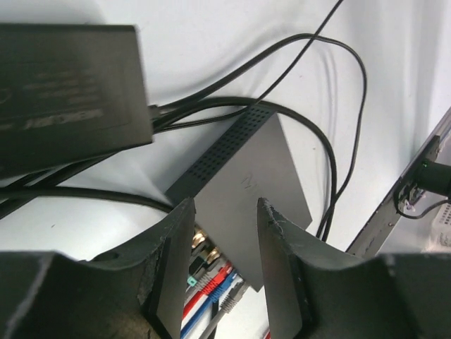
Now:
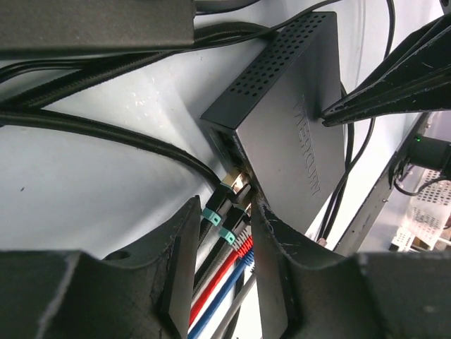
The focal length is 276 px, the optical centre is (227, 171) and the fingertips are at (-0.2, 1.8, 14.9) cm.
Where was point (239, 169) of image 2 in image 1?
[197, 228]
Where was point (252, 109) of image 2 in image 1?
[202, 186]
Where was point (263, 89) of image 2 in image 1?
[211, 173]
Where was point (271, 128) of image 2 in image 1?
[223, 197]
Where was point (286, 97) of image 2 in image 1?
[235, 173]
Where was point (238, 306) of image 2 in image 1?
[215, 326]
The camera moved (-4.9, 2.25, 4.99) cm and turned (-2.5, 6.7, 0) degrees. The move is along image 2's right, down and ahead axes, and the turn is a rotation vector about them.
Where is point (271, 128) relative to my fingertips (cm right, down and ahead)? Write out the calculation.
Match in image 1: (223, 197)
Lens distortion: small
Corrected for the turn = (223, 197) rotated by (2.5, -6.7, 0) degrees = (191, 185)
Parallax in x = 191 - 271 = -80 px
Pixels from centre = 191 - 227 = -36 px
Depth = (focal length · move right - pixels from centre · move ahead) / parallax = (276 · (-4.9) - (-36) · 4.99) / (-80) = (-1352.4 - (-179.64)) / (-80) = -1172.76 / (-80) = 14.7 cm
Right of the camera = (x - centre x) · depth / focal length = (271 - 227) · 14.7 / 276 = 2.3 cm
Down from the camera = (y - centre y) · depth / focal length = (128 - 171) · 14.7 / 276 = -2.3 cm
From the fingertips = (right, down, depth) - fingertips = (2.3, -2.3, 14.7) - (-0.2, 1.8, 14.9) = (2.5, -4.1, -0.2) cm
Would closing now pinch that exact spot? no
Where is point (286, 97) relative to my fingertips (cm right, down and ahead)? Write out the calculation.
Match in image 1: (235, 173)
Lens distortion: small
Corrected for the turn = (235, 173) rotated by (2.5, -6.7, 0) degrees = (203, 161)
Parallax in x = 203 - 286 = -83 px
Pixels from centre = 203 - 227 = -24 px
Depth = (focal length · move right - pixels from centre · move ahead) / parallax = (276 · (-4.9) - (-24) · 4.99) / (-83) = (-1352.4 - (-119.76)) / (-83) = -1232.64 / (-83) = 14.9 cm
Right of the camera = (x - centre x) · depth / focal length = (286 - 227) · 14.9 / 276 = 3.2 cm
Down from the camera = (y - centre y) · depth / focal length = (97 - 171) · 14.9 / 276 = -4.0 cm
From the fingertips = (right, down, depth) - fingertips = (3.2, -4.0, 14.9) - (-0.2, 1.8, 14.9) = (3.4, -5.8, 0.0) cm
Would closing now pinch that exact spot? no
